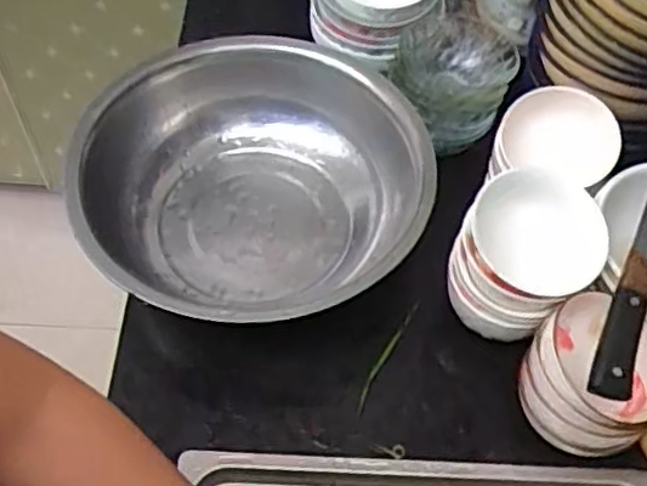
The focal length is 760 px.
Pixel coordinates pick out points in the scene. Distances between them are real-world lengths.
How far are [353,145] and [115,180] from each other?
246mm

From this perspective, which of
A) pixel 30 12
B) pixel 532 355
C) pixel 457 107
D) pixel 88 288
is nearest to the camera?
pixel 532 355

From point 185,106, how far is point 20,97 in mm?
693

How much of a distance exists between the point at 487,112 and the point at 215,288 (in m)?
0.329

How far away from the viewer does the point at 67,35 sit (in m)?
1.210

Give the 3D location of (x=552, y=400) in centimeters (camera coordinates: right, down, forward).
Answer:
(18.7, 12.8, 61.8)

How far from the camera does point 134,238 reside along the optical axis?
72.2 cm

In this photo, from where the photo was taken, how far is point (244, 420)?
0.660 meters

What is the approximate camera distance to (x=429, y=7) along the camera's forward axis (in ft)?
2.677

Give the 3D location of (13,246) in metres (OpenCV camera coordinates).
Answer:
(-0.677, 0.007, 1.650)

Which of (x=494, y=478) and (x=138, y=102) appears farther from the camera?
(x=138, y=102)

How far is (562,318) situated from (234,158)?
390mm

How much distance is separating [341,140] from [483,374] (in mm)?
281

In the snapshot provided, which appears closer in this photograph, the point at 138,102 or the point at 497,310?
the point at 497,310

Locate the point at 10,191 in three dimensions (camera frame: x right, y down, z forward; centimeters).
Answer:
(-67.5, -11.1, 162.6)

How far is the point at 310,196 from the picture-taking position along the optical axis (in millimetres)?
811

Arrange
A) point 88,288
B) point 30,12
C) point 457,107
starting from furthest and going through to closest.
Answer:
point 88,288 → point 30,12 → point 457,107

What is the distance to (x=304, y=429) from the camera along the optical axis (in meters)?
0.671

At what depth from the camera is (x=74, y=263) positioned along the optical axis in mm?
1665

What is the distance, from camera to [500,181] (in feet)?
2.128

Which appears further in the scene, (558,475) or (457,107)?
(457,107)

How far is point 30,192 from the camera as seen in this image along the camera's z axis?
162.6cm

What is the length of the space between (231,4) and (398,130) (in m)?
0.508
